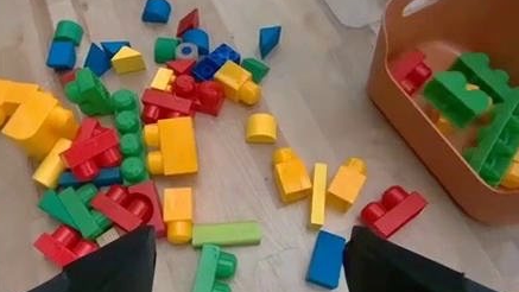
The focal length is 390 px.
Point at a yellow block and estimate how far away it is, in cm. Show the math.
Pixel: (169, 134)
Edges: (167, 118), (173, 174)
Span in pixels = sqrt((173 - 167)**2 + (174 - 118)**2) = 56 px
Physical span ~ 6.7 cm
Depth = focal length * physical span / span in pixels = 390 * 6.7 / 56 = 46.7 cm
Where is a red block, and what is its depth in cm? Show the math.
Pixel: (387, 214)
Edges: (383, 197), (404, 224)
Span in pixels = sqrt((404 - 383)**2 + (224 - 197)**2) = 34 px
Physical span ~ 3.7 cm
Depth = focal length * physical span / span in pixels = 390 * 3.7 / 34 = 42.4 cm
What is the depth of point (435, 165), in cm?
43.0
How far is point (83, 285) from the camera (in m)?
0.067
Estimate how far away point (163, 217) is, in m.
0.428
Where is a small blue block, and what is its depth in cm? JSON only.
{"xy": [158, 8], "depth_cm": 55.3}
